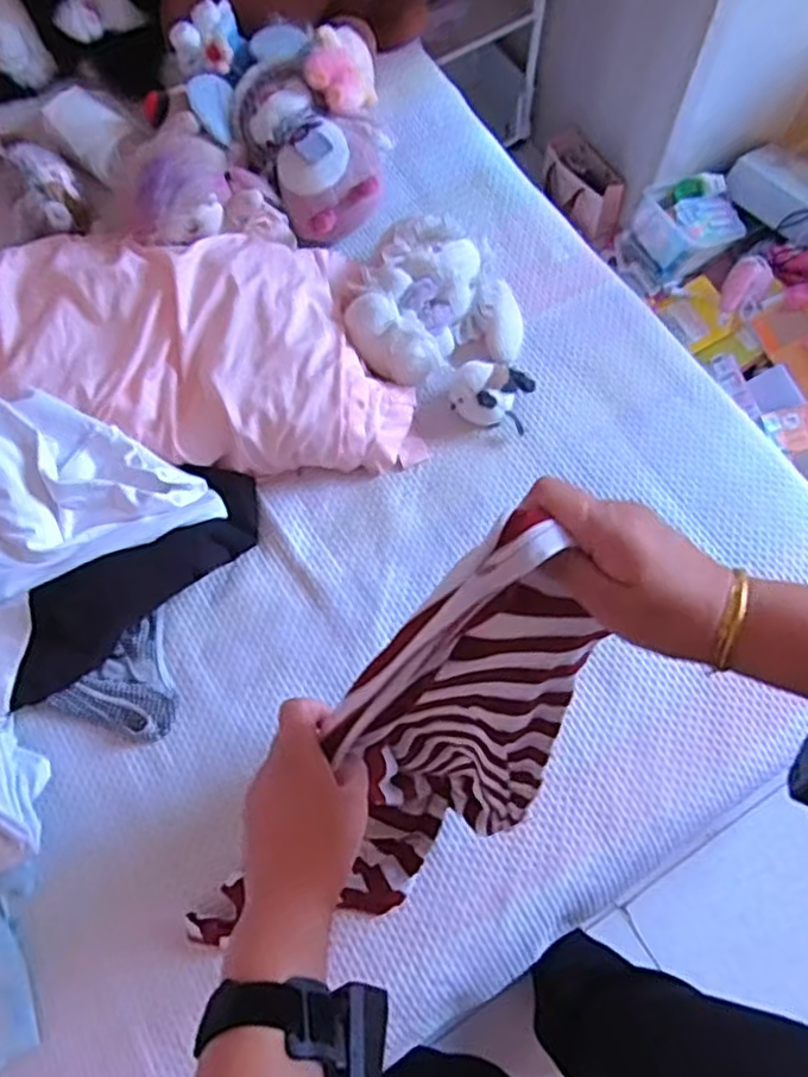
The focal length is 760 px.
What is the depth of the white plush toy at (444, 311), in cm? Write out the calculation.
Edge pixels: (343, 315), (522, 315)
Real size ≈ 23.4 cm
Apparent size = 522 − 343 = 179 px
Depth = focal length × real size / apparent size = 760 × 23.4 / 179 = 99.4 cm
